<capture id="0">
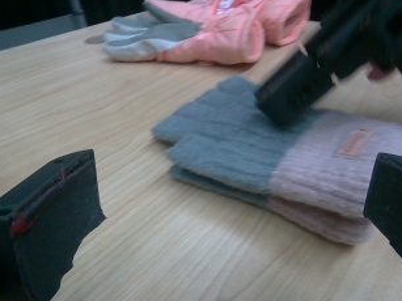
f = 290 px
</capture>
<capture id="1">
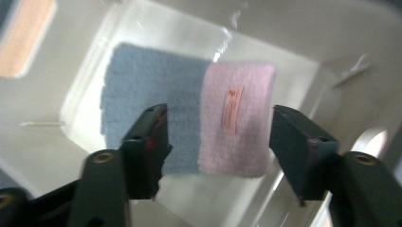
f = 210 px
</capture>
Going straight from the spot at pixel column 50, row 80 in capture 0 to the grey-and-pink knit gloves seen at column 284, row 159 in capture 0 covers 28.8 centimeters.
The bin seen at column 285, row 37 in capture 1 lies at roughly 16.2 centimeters from the camera.
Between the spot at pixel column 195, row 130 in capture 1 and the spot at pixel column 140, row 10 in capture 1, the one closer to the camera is the spot at pixel column 195, row 130 in capture 1.
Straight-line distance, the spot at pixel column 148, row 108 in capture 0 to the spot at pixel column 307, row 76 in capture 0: 14.8 centimeters.
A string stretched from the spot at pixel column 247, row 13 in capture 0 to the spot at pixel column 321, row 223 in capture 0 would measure 25.3 centimeters.
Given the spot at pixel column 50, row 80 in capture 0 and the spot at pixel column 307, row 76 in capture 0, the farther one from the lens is the spot at pixel column 50, row 80 in capture 0.
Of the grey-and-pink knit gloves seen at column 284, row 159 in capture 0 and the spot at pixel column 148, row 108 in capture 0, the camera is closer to the grey-and-pink knit gloves seen at column 284, row 159 in capture 0.
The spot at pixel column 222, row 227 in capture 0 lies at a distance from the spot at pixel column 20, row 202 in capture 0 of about 11.1 centimeters.
